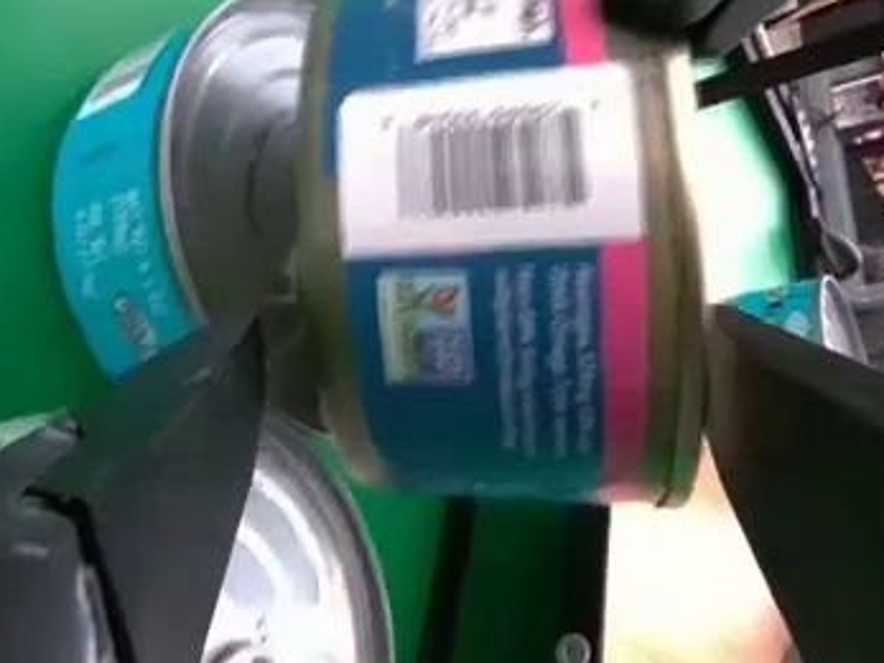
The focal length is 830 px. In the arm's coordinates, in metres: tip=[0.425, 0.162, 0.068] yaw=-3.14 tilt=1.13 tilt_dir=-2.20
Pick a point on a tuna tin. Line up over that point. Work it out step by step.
Tuna tin: pixel (503, 266)
Going straight down, the gripper lands at: (167, 414)
Gap right in the picture ≈ -0.017 m, after correcting for the viewing angle (in raw pixels, the point is right of the landing spot)
Gap up in the picture ≈ 0.003 m
Picture right, in the arm's axes = (cos(yaw), sin(yaw)) = (cos(-3.14), sin(-3.14)) = (-1.000, -0.002)
Picture up, in the arm's axes = (-sin(yaw), cos(yaw)) = (0.002, -1.000)
Move = gap right * picture right + gap up * picture up = -0.017 * (-1.000, -0.002) + 0.003 * (0.002, -1.000) = (0.017, -0.003) m
Target = tip + move = (0.425, 0.162) + (0.017, -0.003) = (0.442, 0.159) m
Length of the move = sqrt(0.017^2 + (-0.003)^2) = 0.017 m
Lined up to begin with (within 0.02 m)? 0.017 < 0.02, so yes
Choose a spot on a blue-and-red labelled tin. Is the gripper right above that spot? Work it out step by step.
Blue-and-red labelled tin: pixel (808, 304)
Going straight down, the gripper lands at: (167, 414)
Gap right in the picture ≈ 0.208 m
Gap up in the picture ≈ 0.065 m
Picture right, in the arm's axes = (cos(yaw), sin(yaw)) = (cos(-3.14), sin(-3.14)) = (-1.000, -0.002)
Picture up, in the arm's axes = (-sin(yaw), cos(yaw)) = (0.002, -1.000)
Move = gap right * picture right + gap up * picture up = 0.208 * (-1.000, -0.002) + 0.065 * (0.002, -1.000) = (-0.208, -0.065) m
Target = tip + move = (0.425, 0.162) + (-0.208, -0.065) = (0.217, 0.097) m
Length of the move = sqrt((-0.208)^2 + (-0.065)^2) = 0.218 m
Lined up (within 0.02 m)? 0.218 >= 0.02, so no
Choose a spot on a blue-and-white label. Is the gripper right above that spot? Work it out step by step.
Blue-and-white label: pixel (113, 246)
Going straight down, the gripper lands at: (167, 414)
Gap right in the picture ≈ -0.026 m
Gap up in the picture ≈ 0.018 m
Picture right, in the arm's axes = (cos(yaw), sin(yaw)) = (cos(-3.14), sin(-3.14)) = (-1.000, -0.002)
Picture up, in the arm's axes = (-sin(yaw), cos(yaw)) = (0.002, -1.000)
Move = gap right * picture right + gap up * picture up = -0.026 * (-1.000, -0.002) + 0.018 * (0.002, -1.000) = (0.026, -0.018) m
Target = tip + move = (0.425, 0.162) + (0.026, -0.018) = (0.451, 0.144) m
Length of the move = sqrt(0.026^2 + (-0.018)^2) = 0.032 m
Lined up (within 0.02 m)? 0.032 >= 0.02, so no
